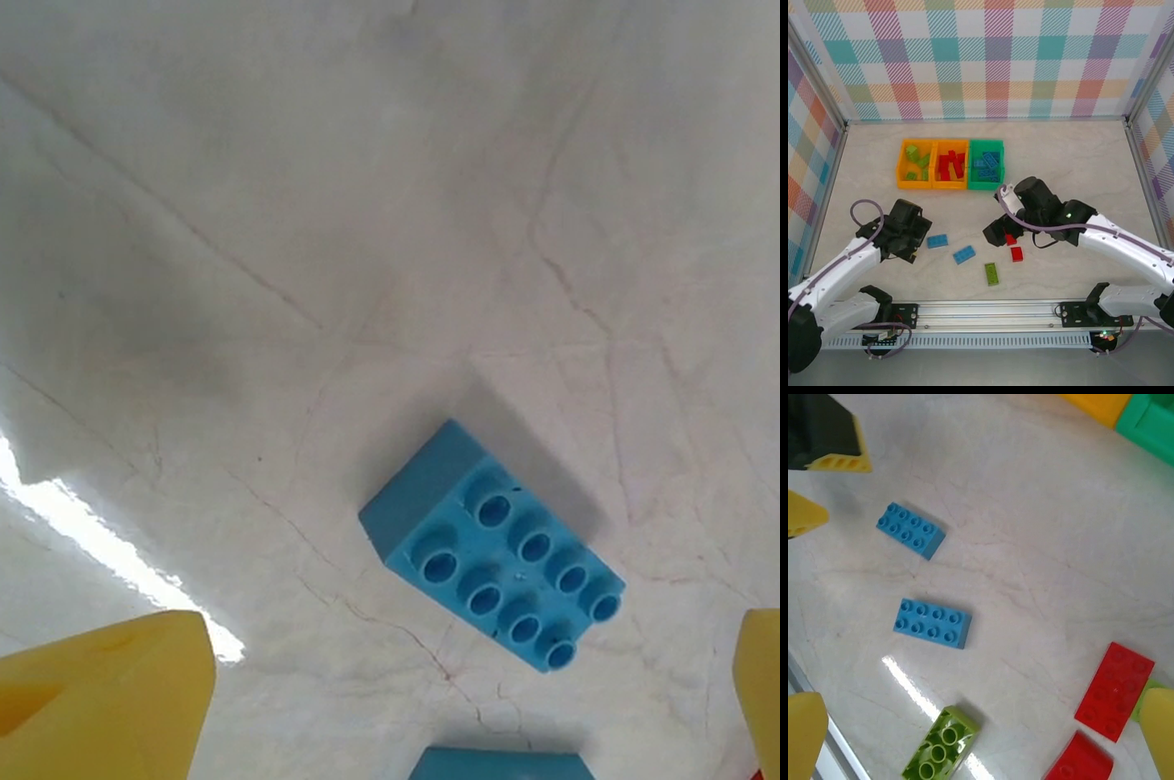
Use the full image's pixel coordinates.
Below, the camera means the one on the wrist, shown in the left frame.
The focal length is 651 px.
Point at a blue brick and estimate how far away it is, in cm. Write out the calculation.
Pixel: (496, 568)
Opposite edges: (445, 607), (543, 503)
Apparent size = √((543 - 445)² + (607 - 503)²) = 143 px
Physical size ≈ 3.1 cm
Distance = focal length × physical size / apparent size = 651 × 3.1 / 143 = 14.1 cm
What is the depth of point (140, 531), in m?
0.127
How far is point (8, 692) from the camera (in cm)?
7.0
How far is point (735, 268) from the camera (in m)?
0.168
